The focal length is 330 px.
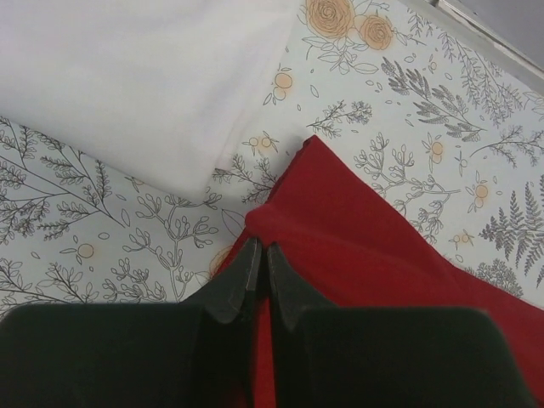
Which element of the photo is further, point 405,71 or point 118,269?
point 405,71

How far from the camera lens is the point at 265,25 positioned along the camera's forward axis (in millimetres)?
219

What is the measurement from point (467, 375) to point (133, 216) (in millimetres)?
209

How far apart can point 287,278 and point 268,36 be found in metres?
0.182

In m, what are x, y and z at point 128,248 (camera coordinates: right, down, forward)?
(-0.087, 0.026, 0.211)

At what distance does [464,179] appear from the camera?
27.7cm

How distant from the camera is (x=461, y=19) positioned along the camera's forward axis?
28.5cm

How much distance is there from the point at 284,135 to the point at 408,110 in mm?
107

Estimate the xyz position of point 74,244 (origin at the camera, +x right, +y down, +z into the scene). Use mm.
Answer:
(-117, 23, 203)

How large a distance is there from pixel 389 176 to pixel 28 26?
251mm

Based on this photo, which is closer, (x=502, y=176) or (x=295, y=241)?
(x=295, y=241)

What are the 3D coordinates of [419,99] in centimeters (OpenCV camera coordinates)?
(12.4, -8.7, 26.6)

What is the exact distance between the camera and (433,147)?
10.60 inches

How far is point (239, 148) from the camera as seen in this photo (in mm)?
229

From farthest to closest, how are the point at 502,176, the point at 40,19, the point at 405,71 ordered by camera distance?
the point at 502,176, the point at 405,71, the point at 40,19

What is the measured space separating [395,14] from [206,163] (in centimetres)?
19.5

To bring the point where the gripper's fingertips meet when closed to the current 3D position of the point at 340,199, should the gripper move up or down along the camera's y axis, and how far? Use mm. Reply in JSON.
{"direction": "up", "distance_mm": 23}

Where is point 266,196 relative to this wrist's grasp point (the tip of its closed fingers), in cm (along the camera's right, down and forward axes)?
(0.2, -2.5, 8.4)

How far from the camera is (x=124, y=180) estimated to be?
0.210 meters

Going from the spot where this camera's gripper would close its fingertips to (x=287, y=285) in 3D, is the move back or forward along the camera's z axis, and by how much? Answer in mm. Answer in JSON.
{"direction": "back", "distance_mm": 57}

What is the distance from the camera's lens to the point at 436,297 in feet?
0.879

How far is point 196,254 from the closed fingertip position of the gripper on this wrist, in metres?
0.086

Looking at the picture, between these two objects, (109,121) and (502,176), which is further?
(502,176)

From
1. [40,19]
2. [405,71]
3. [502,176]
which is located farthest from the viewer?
[502,176]

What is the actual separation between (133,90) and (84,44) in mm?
36

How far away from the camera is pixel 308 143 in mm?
237

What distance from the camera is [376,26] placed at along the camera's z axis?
25.6 cm
